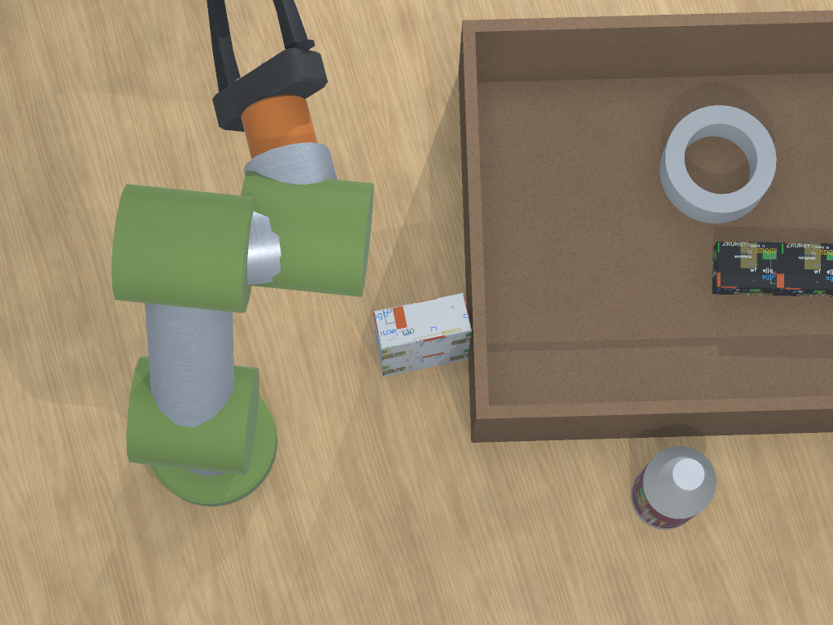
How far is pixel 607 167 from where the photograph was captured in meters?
2.212

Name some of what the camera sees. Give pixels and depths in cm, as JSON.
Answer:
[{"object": "box", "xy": [422, 334], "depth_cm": 201.2}]

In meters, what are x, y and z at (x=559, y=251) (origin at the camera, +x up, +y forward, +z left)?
(0.064, 2.194, -0.150)

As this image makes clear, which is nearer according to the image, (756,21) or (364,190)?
(364,190)

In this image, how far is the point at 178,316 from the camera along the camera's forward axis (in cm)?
179.6

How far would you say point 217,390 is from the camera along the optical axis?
1.889 meters

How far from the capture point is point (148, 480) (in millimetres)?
2149

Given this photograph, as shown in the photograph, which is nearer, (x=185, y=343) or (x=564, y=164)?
(x=185, y=343)

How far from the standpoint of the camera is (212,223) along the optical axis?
174.0 cm

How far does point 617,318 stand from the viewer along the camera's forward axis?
2.180 meters

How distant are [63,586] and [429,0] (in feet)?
2.402

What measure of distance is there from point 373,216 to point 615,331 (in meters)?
0.282

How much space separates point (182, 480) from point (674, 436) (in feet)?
1.669

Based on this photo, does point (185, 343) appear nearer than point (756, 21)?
Yes

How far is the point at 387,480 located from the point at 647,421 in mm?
287

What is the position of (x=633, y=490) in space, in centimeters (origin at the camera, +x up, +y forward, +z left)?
(-18.1, 212.5, -22.1)

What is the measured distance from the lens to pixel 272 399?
7.105 feet

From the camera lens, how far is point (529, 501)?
7.040ft
